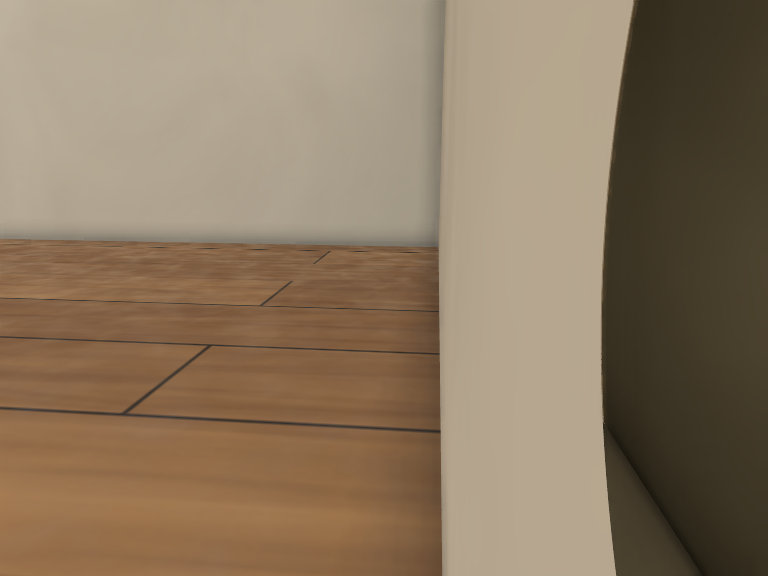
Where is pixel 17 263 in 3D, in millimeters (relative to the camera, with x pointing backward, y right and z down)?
(-822, -586, -39)

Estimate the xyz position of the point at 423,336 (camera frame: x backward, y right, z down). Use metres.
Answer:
(-0.477, 0.037, 0.045)

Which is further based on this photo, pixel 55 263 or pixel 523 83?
pixel 55 263

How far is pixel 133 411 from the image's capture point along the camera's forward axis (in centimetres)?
33.0

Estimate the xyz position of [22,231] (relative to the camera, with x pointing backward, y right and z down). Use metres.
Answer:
(-1.085, -0.763, -0.119)

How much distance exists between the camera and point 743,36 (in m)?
0.181

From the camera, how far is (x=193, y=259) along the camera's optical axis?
0.863 metres

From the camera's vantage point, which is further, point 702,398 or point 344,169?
point 344,169

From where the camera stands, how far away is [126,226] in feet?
3.474

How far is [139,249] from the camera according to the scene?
963 millimetres

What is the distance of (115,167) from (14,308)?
55.4 cm

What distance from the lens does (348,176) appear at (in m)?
0.990

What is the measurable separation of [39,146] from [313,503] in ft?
3.632

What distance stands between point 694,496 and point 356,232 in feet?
2.785

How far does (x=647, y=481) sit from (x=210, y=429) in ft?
0.785

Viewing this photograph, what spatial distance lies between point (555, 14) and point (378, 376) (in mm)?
368

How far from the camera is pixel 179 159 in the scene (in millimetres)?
1016

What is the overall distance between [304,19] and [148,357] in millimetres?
748

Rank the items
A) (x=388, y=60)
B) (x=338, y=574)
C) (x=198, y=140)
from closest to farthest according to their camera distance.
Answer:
1. (x=338, y=574)
2. (x=388, y=60)
3. (x=198, y=140)

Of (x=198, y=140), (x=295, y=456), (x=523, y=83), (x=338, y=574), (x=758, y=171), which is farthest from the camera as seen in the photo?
(x=198, y=140)

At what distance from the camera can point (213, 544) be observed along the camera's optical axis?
214mm

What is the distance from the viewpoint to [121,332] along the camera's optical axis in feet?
1.592

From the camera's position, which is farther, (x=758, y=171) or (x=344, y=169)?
(x=344, y=169)
